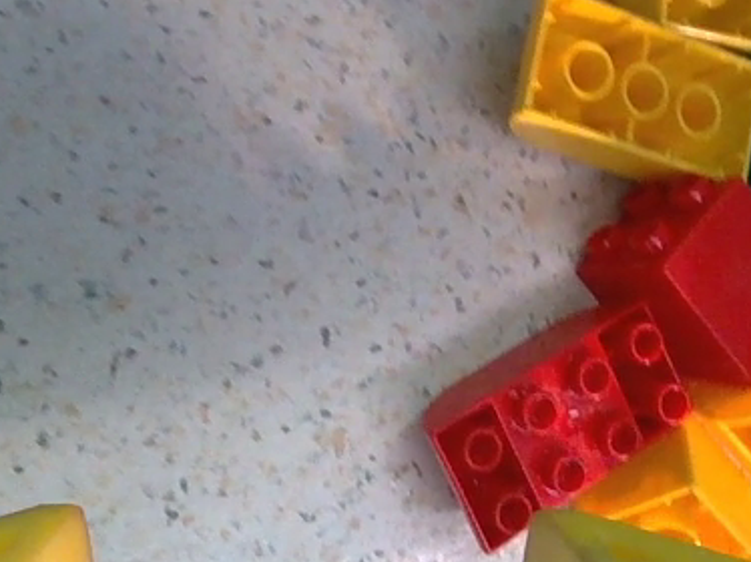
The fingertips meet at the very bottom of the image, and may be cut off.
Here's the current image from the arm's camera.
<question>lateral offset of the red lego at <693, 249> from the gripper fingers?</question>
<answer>Right 3.4 in</answer>
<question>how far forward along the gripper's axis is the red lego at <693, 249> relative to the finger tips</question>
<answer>~3.6 in</answer>
